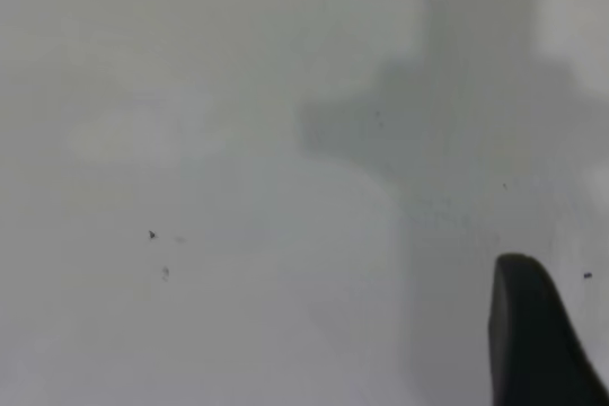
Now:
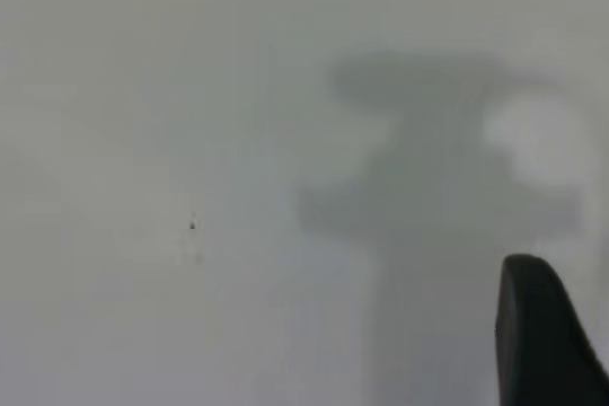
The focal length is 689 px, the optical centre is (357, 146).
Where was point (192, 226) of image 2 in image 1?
[152, 233]
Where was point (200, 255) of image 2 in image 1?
[167, 265]
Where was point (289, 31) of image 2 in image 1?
out of view
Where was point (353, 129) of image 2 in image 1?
[325, 104]
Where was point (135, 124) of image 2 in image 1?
[65, 122]
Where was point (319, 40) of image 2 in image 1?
out of view
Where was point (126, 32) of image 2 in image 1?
[33, 11]
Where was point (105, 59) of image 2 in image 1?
[15, 47]
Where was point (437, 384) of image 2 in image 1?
[456, 384]
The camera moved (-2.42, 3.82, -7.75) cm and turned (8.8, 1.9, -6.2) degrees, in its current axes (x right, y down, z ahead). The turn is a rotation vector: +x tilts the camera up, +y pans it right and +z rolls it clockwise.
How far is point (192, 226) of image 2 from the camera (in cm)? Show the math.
Same point in image 1: (152, 233)
Lens distortion: small
Without the rotation = (152, 233) rotated by (-8.8, -1.9, 6.2) degrees = (106, 320)
Disparity in y = 320 - 226 = 94 px
Pixels from centre = 320 - 146 = 174 px
Depth = (focal length · move down - pixels from centre · move ahead) / disparity = (689 · 3.82 - 174 · (-7.75)) / 94 = (2631.98 - (-1348.5)) / 94 = 3980.48 / 94 = 42.3 cm
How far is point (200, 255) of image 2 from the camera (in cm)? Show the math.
Same point in image 1: (167, 265)
Lens distortion: small
Without the rotation = (167, 265) rotated by (-8.8, -1.9, 6.2) degrees = (116, 356)
Disparity in y = 356 - 255 = 101 px
Pixels from centre = 356 - 146 = 210 px
Depth = (focal length · move down - pixels from centre · move ahead) / disparity = (689 · 3.82 - 210 · (-7.75)) / 101 = (2631.98 - (-1627.5)) / 101 = 4259.48 / 101 = 42.2 cm
